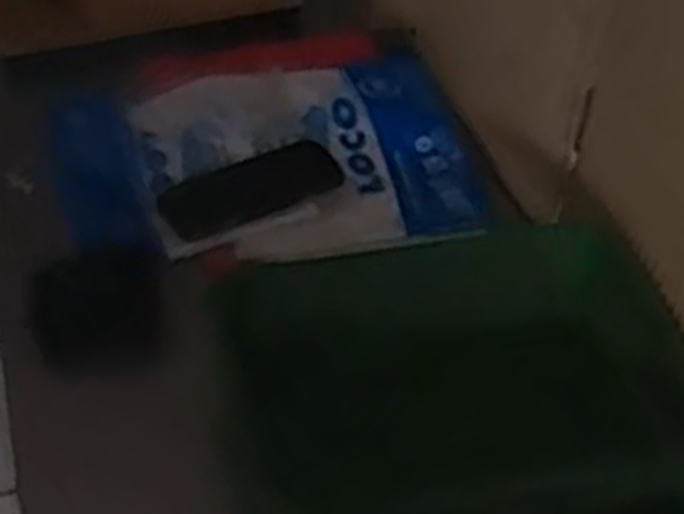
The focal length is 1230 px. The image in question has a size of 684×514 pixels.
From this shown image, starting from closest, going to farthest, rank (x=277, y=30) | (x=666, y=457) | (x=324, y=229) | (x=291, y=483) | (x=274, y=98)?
(x=666, y=457)
(x=291, y=483)
(x=324, y=229)
(x=274, y=98)
(x=277, y=30)

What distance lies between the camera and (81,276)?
1.062 metres

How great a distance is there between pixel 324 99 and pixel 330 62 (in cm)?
5.0

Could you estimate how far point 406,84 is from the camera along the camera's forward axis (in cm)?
130.6

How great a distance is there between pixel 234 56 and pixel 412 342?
48.4cm

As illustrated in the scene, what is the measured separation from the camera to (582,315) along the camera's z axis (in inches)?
37.59

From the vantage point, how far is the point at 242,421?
0.996 meters

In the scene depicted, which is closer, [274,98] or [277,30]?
[274,98]

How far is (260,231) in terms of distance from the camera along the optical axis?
1.122m

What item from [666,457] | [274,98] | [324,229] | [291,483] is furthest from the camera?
[274,98]

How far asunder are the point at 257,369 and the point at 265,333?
0.035 meters

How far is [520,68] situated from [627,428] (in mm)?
479

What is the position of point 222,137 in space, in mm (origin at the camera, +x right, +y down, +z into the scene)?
(-121, -121, 1245)

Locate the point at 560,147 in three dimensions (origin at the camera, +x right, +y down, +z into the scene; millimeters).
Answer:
(217, -108, 1226)

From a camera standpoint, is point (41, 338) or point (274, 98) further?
point (274, 98)

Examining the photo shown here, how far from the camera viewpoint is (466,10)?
127.9cm

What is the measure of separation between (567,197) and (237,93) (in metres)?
0.357

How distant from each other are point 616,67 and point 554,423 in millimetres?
431

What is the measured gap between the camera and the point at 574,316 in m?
0.956

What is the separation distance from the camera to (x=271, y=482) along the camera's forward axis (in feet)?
3.130

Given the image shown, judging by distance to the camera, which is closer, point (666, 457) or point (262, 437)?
point (666, 457)

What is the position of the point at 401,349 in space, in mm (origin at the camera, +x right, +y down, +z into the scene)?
(48, 74, 997)

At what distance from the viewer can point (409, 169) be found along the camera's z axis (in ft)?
4.036
